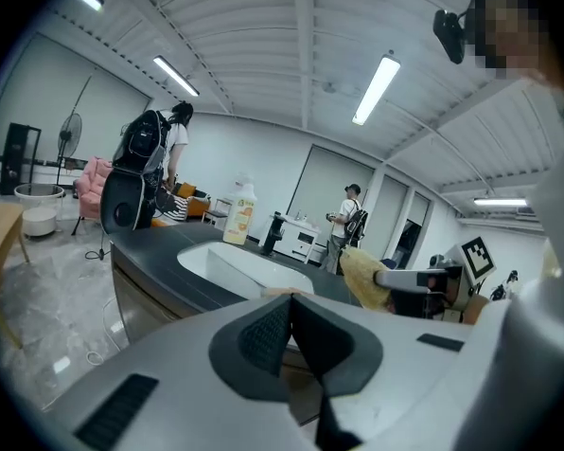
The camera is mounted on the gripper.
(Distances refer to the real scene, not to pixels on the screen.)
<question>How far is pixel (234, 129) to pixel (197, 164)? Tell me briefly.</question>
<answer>Close to 1.29 meters.</answer>
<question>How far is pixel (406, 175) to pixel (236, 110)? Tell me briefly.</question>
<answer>Close to 4.48 meters.</answer>
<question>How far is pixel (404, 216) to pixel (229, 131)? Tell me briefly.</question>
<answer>Close to 4.75 meters.</answer>
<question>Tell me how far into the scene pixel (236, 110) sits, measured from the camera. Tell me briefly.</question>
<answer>2.90 meters, roughly.</answer>
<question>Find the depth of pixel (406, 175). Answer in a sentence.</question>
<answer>Its depth is about 2.64 meters.</answer>
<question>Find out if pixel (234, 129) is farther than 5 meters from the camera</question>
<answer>nope</answer>
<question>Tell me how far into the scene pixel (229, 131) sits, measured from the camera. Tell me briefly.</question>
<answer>Estimated at 3.08 meters.</answer>
